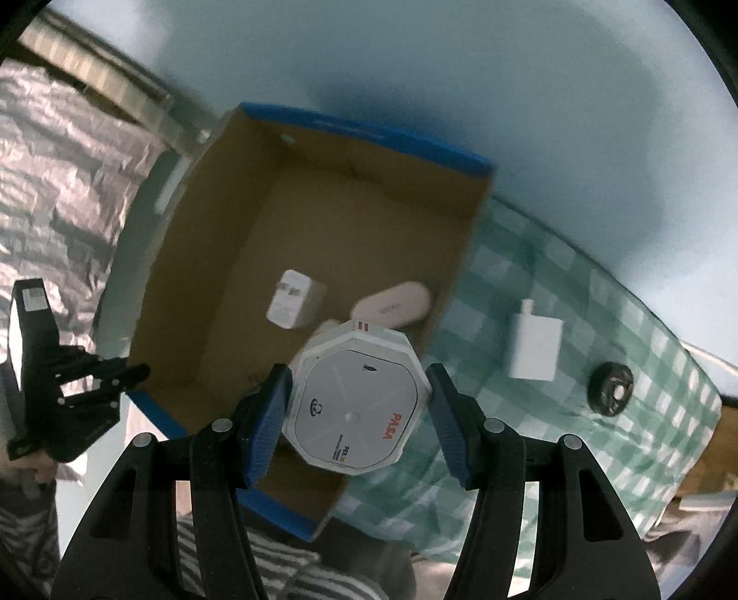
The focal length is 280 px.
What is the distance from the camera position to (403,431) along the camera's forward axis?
0.097m

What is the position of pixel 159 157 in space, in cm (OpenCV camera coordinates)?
(-40.4, -29.0, 42.2)

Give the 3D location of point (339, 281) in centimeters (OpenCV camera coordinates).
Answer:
(-1.9, -1.9, 28.7)

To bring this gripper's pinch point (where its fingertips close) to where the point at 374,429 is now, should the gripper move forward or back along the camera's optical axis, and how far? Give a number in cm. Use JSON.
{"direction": "back", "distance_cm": 3.3}

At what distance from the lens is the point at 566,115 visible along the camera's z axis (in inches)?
4.47

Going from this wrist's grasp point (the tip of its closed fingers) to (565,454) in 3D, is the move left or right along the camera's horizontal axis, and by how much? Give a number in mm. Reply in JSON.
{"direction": "right", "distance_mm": 56}

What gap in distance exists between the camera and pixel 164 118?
12.92 inches

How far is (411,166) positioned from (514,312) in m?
0.169

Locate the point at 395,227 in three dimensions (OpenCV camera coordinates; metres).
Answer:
(0.038, -0.073, 0.280)

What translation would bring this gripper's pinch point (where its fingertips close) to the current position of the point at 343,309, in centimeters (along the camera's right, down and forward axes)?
(-1.5, -2.8, 15.5)

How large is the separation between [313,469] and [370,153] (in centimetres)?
31.1

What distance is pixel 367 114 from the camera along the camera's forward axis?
241 millimetres

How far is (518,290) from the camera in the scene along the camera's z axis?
0.253 metres

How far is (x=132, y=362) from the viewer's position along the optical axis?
20.8cm

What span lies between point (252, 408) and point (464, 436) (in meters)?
0.065

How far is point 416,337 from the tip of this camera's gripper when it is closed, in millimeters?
143

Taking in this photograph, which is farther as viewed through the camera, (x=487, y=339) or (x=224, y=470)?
(x=487, y=339)

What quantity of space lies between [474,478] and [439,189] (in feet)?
0.726

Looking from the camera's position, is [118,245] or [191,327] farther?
[118,245]

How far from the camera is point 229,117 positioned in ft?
0.663

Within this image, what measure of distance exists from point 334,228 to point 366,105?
133 millimetres

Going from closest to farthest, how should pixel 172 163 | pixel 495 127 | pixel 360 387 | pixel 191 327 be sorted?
pixel 360 387, pixel 495 127, pixel 191 327, pixel 172 163

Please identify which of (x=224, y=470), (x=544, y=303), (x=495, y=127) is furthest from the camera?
(x=544, y=303)

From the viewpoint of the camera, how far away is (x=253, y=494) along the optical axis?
18.6cm

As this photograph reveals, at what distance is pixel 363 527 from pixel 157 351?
305mm

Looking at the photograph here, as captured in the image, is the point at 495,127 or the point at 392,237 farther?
the point at 392,237

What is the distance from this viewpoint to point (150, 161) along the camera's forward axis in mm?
408
